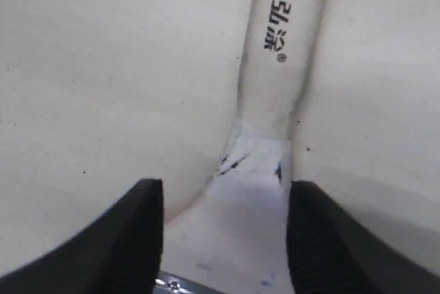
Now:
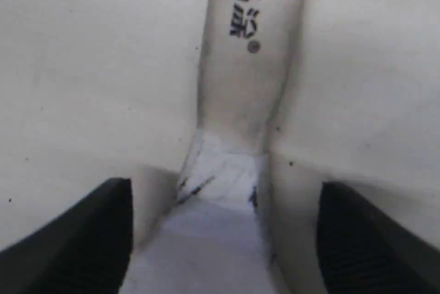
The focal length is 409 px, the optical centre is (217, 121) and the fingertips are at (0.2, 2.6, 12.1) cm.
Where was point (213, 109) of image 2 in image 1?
[249, 103]
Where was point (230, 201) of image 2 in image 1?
[260, 173]
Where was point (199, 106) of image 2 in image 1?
[238, 101]
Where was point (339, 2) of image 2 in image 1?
[347, 27]
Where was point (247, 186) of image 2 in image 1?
[274, 162]
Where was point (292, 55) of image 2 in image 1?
[310, 65]
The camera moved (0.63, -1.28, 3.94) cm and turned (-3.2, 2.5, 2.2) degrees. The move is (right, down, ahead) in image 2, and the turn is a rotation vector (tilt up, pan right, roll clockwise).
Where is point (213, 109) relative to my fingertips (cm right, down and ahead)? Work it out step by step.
Same point in image 1: (249, 103)
Lens distortion: small
Corrected for the turn = (249, 103) rotated by (3.2, -2.5, -2.2) degrees = (230, 79)
Disparity in y = 79 - 109 = -30 px
Pixels from centre = 79 - 121 = -42 px
Depth = (focal length * move down - pixels from centre * move ahead) / disparity = (409 * (-1.28) - (-42) * 3.94) / (-30) = (-523.52 - (-165.48)) / (-30) = -358.04 / (-30) = 11.9 cm
Right of the camera = (x - centre x) * depth / focal length = (213 - 217) * 11.9 / 409 = -0.1 cm
Down from the camera = (y - centre y) * depth / focal length = (109 - 121) * 11.9 / 409 = -0.3 cm
Offset = (right, down, depth) - fingertips = (-0.1, -0.3, 11.9) - (0.2, 2.6, 12.1) = (-0.3, -2.9, -0.2) cm
Between the fingers? no
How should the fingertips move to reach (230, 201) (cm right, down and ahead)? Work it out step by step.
Same point in image 1: (260, 173)
Lens distortion: small
Corrected for the turn = (260, 173) rotated by (3.2, -2.5, -2.2) degrees = (243, 148)
Disparity in y = 148 - 201 = -53 px
Pixels from centre = 148 - 121 = 27 px
Depth = (focal length * move down - pixels from centre * move ahead) / disparity = (409 * (-1.28) - 27 * 3.94) / (-53) = (-523.52 - 106.38) / (-53) = -629.9 / (-53) = 11.9 cm
Right of the camera = (x - centre x) * depth / focal length = (230 - 217) * 11.9 / 409 = 0.4 cm
Down from the camera = (y - centre y) * depth / focal length = (201 - 121) * 11.9 / 409 = 2.3 cm
Offset = (right, down, depth) - fingertips = (0.4, 2.3, 11.9) - (0.2, 2.6, 12.1) = (0.2, -0.3, -0.2) cm
Between the fingers? yes
